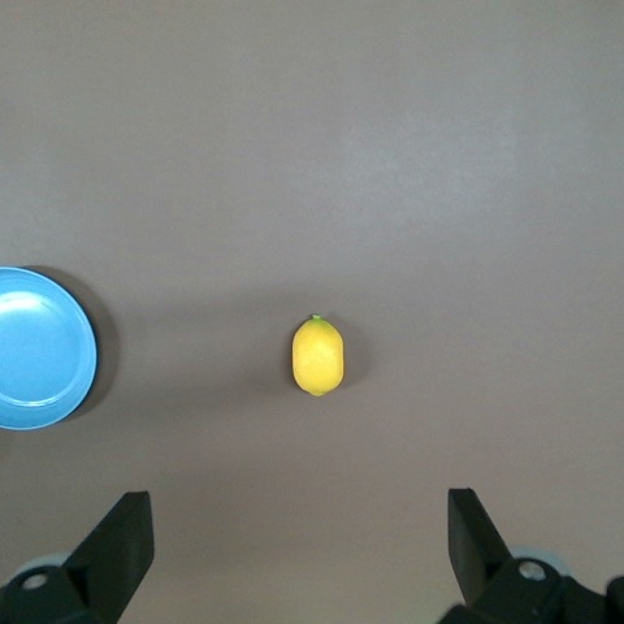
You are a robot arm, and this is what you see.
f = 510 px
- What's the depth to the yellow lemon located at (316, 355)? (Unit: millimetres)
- 558 mm
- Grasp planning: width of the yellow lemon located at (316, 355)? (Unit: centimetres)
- 6 cm
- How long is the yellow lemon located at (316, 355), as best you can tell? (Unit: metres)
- 0.09 m
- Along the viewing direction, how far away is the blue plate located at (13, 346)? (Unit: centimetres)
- 60 cm
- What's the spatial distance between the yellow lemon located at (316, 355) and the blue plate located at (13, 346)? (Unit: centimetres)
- 37 cm
